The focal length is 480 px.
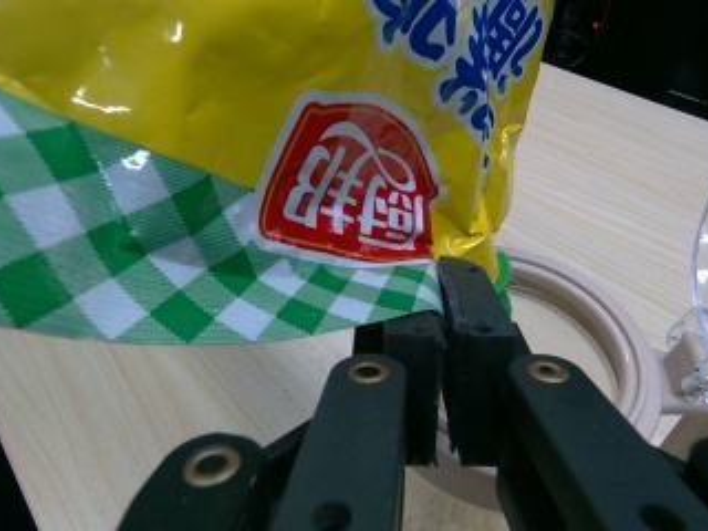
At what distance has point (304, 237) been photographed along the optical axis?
0.292 feet

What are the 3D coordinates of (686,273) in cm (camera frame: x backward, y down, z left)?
(-29.0, 0.5, -21.2)

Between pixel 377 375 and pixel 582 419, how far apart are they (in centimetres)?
2.9

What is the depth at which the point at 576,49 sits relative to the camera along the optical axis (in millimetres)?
1808

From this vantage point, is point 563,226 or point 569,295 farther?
point 563,226

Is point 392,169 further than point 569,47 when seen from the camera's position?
No

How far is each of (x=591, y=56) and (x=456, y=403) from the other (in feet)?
6.93

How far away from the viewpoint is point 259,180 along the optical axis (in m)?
0.10

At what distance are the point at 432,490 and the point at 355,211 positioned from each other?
5.52 inches

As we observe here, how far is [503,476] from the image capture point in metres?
0.07

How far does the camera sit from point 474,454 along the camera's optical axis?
76 millimetres

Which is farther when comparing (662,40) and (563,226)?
(662,40)

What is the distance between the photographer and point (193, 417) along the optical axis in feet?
0.70

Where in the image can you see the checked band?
[253,299]

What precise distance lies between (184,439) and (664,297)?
270 millimetres

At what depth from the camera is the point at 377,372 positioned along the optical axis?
73 millimetres

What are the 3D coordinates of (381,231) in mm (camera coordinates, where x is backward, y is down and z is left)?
(-96, -7, -6)

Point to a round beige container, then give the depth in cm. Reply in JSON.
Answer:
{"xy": [585, 332], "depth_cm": 14.2}

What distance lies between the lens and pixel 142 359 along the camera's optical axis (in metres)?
0.24
